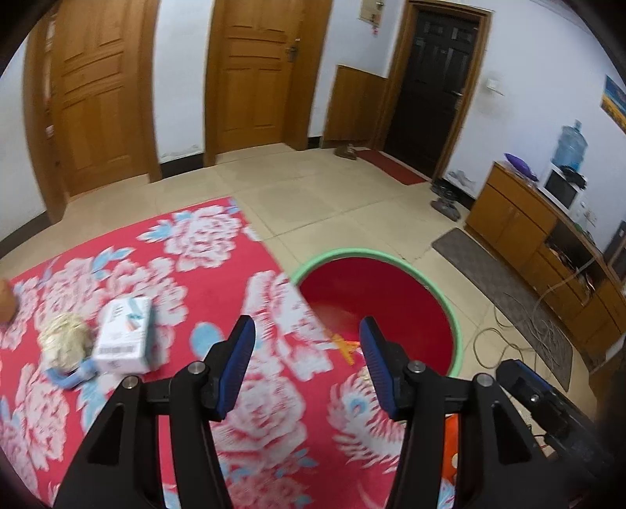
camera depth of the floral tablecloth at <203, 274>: 26.5 cm.
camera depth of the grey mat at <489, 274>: 123.1 cm.
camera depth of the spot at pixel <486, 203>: 131.8 cm.
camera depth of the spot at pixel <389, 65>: 186.6 cm.
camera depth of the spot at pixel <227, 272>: 27.4 cm.
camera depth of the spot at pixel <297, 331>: 23.4 cm.
